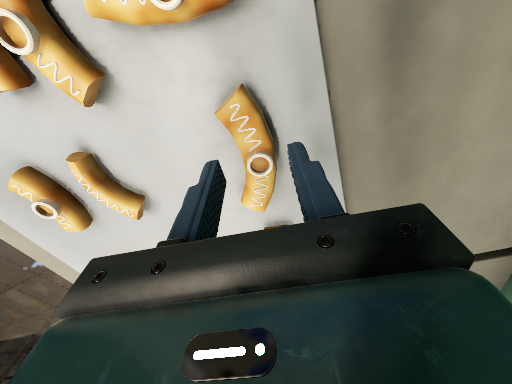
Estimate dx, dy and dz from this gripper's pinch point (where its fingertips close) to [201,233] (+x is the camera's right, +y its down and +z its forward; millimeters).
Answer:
(-24, 39, -53)

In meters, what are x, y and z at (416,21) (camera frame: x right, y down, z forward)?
(0.111, -0.118, 0.148)

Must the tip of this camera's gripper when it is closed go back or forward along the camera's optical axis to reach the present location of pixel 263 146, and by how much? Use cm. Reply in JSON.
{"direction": "forward", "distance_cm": 2.1}

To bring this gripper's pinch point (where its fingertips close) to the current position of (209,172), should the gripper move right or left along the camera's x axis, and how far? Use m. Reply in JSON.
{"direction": "left", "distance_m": 0.029}

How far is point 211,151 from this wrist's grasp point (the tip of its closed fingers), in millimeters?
63

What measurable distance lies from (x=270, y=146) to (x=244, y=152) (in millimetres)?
22

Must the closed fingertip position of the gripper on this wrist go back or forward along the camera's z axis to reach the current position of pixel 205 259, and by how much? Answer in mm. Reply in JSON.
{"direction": "back", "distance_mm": 88}

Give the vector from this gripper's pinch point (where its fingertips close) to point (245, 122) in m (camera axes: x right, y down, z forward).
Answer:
(-0.007, -0.032, 0.009)

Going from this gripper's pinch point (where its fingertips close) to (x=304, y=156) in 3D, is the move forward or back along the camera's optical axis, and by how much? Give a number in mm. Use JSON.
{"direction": "back", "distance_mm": 28}

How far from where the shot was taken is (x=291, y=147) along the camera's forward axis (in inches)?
5.37

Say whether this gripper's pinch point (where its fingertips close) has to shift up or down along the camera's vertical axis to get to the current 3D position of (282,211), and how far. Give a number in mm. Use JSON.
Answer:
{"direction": "down", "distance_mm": 42}

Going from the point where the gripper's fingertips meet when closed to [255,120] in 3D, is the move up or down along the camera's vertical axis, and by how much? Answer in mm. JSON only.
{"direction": "up", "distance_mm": 34}

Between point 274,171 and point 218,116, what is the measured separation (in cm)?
6.6

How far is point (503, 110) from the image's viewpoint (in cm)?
18.4

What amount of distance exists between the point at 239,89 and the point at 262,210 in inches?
4.45

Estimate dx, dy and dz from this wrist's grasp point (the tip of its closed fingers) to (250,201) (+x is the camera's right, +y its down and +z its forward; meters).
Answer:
(-0.005, 0.029, 0.055)

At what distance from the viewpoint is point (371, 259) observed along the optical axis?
0.169 ft

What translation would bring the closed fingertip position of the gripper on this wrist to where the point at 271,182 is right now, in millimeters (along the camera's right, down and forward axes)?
(15, 11, 44)

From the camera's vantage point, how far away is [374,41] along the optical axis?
0.506ft

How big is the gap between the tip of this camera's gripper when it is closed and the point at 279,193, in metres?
0.08
